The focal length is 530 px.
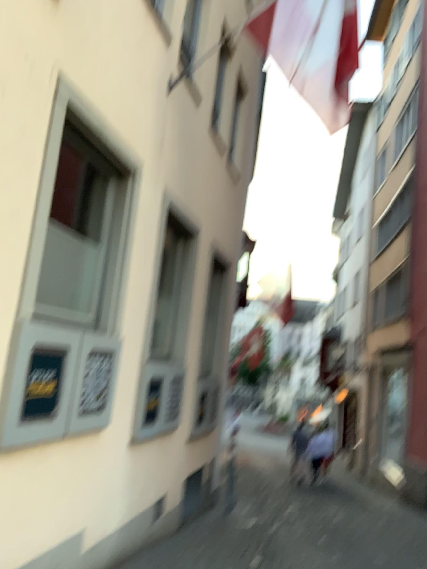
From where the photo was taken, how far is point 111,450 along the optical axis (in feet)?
14.5

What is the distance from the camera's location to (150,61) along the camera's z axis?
4.61m

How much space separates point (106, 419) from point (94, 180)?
193 cm

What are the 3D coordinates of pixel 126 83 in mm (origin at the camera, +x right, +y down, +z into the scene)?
(-689, -1582, 4127)

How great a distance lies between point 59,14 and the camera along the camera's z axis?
3.13 m

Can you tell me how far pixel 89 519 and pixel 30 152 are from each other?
2.81 m

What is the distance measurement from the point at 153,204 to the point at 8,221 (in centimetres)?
206

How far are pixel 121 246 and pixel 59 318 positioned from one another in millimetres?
1108

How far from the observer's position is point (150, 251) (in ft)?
15.7

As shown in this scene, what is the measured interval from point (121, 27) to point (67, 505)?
3.52 metres

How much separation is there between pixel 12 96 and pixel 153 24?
236 cm

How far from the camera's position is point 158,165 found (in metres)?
4.87

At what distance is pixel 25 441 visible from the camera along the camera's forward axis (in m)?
3.10

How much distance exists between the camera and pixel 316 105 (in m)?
4.73

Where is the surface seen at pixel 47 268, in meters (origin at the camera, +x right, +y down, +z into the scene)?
(-1.08, -0.10, 3.44)

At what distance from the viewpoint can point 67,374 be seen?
137 inches

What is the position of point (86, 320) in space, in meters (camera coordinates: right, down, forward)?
(-0.91, 0.26, 3.80)

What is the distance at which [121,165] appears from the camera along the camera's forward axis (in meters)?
4.29
